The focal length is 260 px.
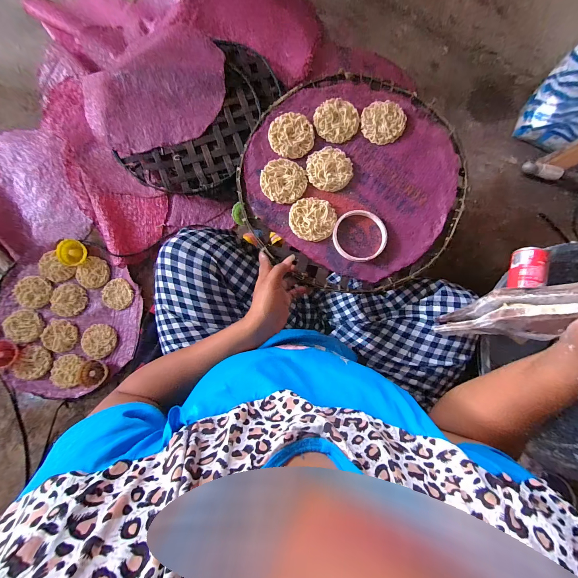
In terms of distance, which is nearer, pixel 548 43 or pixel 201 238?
pixel 201 238

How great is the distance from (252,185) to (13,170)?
0.685m

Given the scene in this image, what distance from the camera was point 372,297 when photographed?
491mm

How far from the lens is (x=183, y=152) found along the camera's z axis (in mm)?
624

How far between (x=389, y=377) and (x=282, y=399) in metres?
0.262

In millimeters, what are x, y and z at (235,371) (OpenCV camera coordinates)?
(-62, 95, 300)

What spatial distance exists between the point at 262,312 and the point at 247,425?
0.142 metres

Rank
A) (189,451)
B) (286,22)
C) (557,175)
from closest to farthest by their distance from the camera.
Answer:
1. (189,451)
2. (557,175)
3. (286,22)

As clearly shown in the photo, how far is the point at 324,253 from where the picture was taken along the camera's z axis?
436 mm

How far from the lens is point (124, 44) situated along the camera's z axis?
66.5 centimetres

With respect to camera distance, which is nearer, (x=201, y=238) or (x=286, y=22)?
(x=201, y=238)

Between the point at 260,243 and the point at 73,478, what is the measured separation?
339 mm

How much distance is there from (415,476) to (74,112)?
979 mm

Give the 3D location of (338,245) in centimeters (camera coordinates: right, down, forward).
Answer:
(8.3, -7.3, 43.2)

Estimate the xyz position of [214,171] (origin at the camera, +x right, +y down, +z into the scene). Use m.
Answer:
(-0.179, -0.282, 0.625)

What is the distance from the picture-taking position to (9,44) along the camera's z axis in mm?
681

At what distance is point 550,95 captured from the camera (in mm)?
594

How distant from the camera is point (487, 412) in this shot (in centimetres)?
30.7

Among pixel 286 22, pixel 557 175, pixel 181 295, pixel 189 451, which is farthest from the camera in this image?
pixel 286 22

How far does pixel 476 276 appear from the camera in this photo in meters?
0.656

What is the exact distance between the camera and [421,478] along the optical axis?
0.681ft

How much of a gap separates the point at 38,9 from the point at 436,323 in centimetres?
115.8

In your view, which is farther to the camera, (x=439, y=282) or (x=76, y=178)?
(x=76, y=178)
